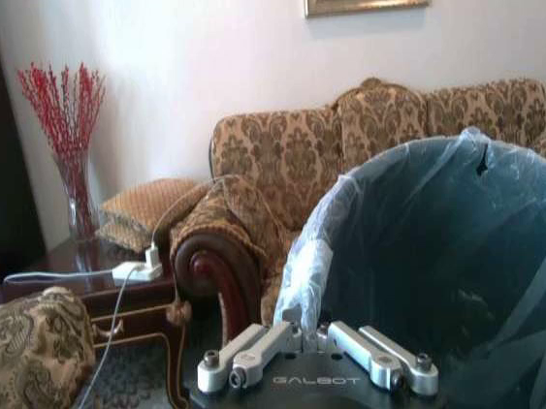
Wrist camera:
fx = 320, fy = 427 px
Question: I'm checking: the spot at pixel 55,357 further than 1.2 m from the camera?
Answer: No.

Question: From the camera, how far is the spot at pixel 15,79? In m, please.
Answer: Approx. 1.95 m.

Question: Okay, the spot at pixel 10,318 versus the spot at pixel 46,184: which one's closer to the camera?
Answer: The spot at pixel 10,318.

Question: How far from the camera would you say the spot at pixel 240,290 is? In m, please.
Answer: Approx. 1.27 m.

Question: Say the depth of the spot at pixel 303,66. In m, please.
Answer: Approx. 2.04 m.

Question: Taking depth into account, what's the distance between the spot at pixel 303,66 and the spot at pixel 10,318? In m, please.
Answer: Approx. 1.74 m.

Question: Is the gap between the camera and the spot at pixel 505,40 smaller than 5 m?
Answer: Yes.

